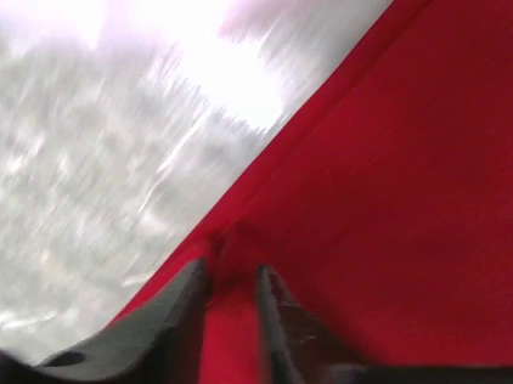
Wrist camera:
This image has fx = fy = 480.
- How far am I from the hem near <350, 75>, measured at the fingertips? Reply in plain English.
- The hem near <350, 75> is located 71mm from the end effector's fingertips.
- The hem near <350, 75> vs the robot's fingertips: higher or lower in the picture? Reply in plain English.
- The hem near <350, 75> is higher in the picture.
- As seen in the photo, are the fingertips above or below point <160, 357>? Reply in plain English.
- The fingertips appear above point <160, 357> in the photo.
